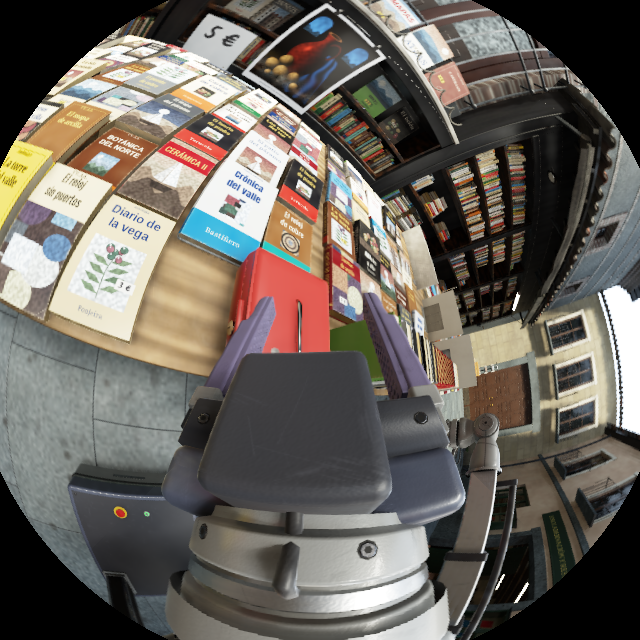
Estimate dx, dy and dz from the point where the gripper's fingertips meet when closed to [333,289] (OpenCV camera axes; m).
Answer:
(0.033, -0.060, 0.336)

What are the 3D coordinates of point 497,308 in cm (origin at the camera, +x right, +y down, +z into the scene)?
(455.9, -29.5, 415.1)

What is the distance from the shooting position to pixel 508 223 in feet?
5.70

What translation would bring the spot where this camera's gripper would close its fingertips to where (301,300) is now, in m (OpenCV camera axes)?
(-0.028, -0.018, 0.172)

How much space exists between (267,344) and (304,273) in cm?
15.0

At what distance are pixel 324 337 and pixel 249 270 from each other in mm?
163

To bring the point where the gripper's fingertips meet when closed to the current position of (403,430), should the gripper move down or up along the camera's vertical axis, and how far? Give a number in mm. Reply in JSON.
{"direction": "down", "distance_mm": 44}

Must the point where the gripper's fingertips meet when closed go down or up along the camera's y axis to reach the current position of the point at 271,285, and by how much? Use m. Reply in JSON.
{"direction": "up", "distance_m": 0.037}

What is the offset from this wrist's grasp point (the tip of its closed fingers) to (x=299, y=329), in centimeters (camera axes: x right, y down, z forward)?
(-2.9, 2.7, 14.2)

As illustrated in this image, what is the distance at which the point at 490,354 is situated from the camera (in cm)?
698.8

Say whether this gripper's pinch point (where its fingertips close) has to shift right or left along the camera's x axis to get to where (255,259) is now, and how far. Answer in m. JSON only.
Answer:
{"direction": "left", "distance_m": 0.094}

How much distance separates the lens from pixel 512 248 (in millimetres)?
2083

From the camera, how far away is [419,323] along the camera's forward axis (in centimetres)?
96.7

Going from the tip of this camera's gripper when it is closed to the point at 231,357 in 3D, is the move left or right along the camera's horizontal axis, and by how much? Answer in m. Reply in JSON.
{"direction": "left", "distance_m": 0.043}

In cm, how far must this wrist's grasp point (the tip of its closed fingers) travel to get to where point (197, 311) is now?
21.7

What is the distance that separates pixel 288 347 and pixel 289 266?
0.436ft

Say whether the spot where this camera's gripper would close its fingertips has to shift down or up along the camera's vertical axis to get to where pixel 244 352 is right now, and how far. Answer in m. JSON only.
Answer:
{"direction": "down", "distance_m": 0.030}

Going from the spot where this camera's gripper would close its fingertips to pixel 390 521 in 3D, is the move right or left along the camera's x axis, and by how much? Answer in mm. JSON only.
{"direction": "right", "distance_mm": 16}

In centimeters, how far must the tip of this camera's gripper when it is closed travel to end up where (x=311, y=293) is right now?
19.7

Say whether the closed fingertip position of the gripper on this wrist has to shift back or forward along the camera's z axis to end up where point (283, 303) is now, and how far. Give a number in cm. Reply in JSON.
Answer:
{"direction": "forward", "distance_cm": 14.2}
